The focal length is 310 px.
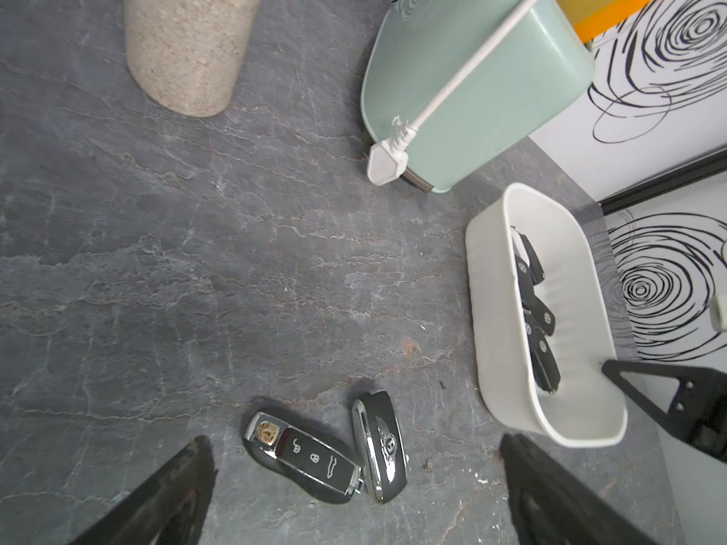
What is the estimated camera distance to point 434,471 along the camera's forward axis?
9.81 inches

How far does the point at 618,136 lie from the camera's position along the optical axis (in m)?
0.644

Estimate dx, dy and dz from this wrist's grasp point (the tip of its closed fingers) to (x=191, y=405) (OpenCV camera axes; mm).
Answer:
(-93, 17, 70)

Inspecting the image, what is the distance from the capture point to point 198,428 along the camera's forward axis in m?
0.164

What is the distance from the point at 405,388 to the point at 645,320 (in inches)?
28.65

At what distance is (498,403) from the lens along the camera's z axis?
0.289 m

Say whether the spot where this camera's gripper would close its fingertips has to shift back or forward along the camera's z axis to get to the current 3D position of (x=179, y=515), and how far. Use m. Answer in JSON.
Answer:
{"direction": "back", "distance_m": 0.018}

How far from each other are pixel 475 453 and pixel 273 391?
20.3 centimetres

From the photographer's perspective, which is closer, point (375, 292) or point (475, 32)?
point (475, 32)

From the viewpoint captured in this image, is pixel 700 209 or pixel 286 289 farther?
pixel 700 209

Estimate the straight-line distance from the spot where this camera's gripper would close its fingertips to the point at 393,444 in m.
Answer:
0.134

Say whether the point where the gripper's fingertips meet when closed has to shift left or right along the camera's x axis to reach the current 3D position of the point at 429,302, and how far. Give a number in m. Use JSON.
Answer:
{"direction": "right", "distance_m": 0.066}

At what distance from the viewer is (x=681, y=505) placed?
545mm

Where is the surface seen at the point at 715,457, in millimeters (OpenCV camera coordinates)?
(287, 141, 253)

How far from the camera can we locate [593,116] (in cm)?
61.1

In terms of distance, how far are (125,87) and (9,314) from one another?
0.449 feet

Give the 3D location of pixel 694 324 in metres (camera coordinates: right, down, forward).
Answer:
(0.664, 0.099, 0.626)

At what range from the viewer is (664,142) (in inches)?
25.74

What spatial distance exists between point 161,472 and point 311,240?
180 millimetres

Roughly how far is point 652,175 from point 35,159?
1028 mm

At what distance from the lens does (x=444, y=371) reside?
28.8 cm

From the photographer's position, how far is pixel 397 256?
0.292 meters

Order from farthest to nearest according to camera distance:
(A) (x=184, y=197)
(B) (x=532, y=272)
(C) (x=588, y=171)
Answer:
1. (C) (x=588, y=171)
2. (B) (x=532, y=272)
3. (A) (x=184, y=197)

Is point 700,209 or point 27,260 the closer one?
point 27,260

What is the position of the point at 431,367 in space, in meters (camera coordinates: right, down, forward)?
(0.062, 0.081, 0.279)

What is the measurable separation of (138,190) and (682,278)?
3.088 ft

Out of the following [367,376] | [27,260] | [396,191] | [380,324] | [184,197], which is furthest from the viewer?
[396,191]
